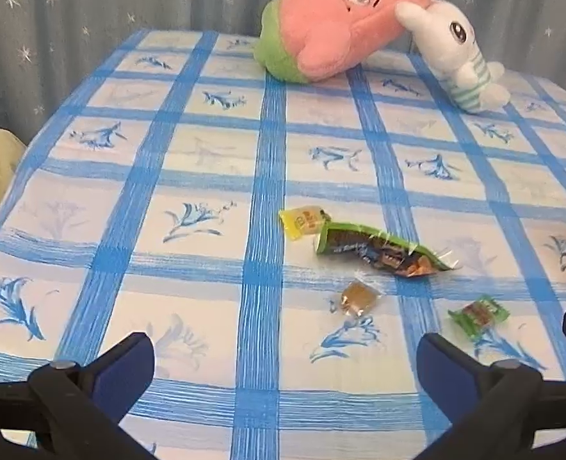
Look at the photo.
the spot at pixel (115, 160) z distance from camera ... 44.2 cm
depth to the spot at pixel (212, 79) ... 60.5 cm
the spot at pixel (523, 106) depth estimate ... 66.9 cm
the spot at pixel (349, 243) camera distance ... 35.5 cm
lens-to-spot at pixel (551, 307) distance ... 35.4 cm
the spot at pixel (100, 257)–the spot at pixel (523, 106) distance ... 64.7 cm
